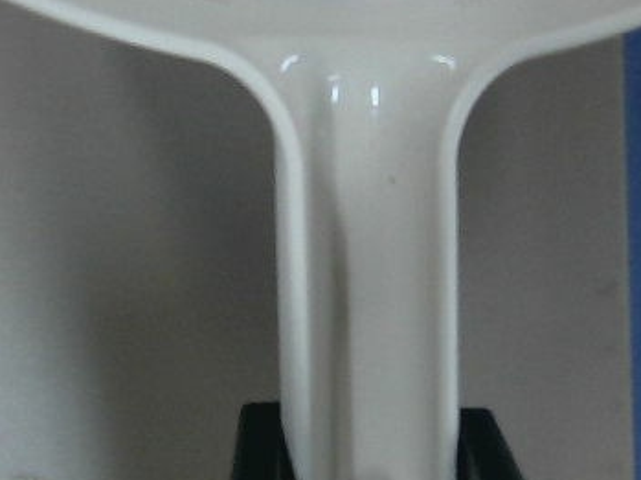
Query: Which is closer to the camera if you compare point x=184, y=390 and point x=280, y=455?
Result: point x=280, y=455
Query: Is the camera more than 80 mm away from point x=182, y=46? Yes or no?
Result: Yes.
Query: Depth to point x=368, y=22, please. In millimetres, please. Digits only.
Result: 179
Query: What's the depth of point x=410, y=124 in this frame (millimetres)? Digits only.
Result: 155
